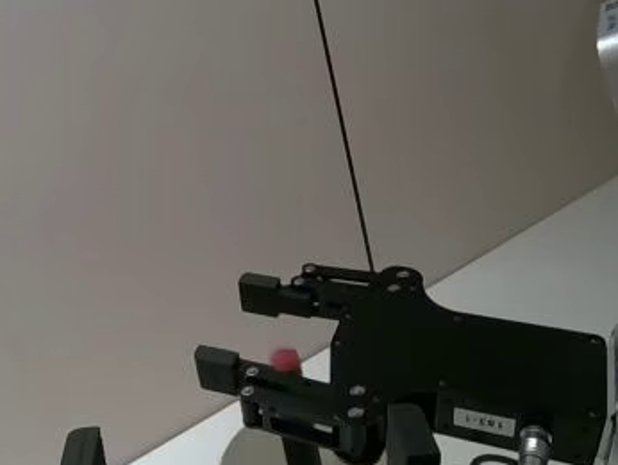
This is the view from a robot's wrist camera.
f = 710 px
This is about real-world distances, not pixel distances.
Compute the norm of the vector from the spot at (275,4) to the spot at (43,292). I'd say 26.2 cm.
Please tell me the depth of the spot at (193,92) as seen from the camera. I'd say 48.4 cm.
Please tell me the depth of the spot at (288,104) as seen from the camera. Somewhere near 53.1 cm.
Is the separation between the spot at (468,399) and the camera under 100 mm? No
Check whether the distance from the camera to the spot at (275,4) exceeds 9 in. Yes
